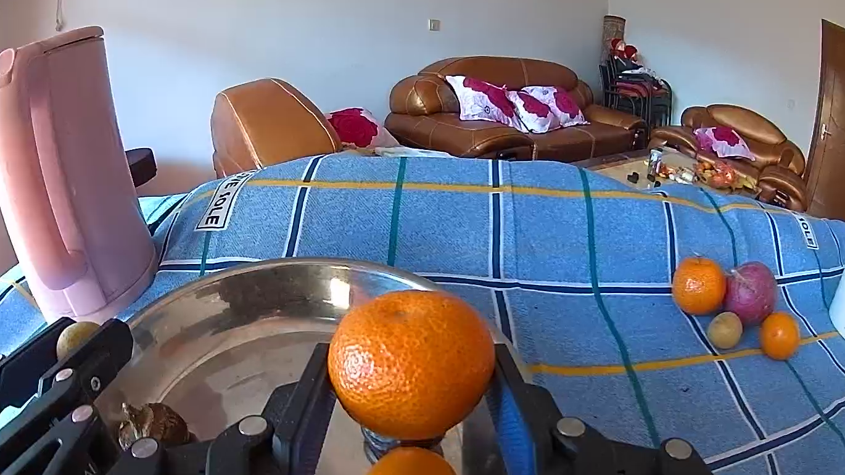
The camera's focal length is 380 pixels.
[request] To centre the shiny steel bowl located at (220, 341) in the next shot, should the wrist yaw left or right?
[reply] Left.
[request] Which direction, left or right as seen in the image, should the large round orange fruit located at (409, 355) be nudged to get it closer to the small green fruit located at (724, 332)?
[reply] Right.
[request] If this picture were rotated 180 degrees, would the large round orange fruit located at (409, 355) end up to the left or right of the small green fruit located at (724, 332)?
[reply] Right.
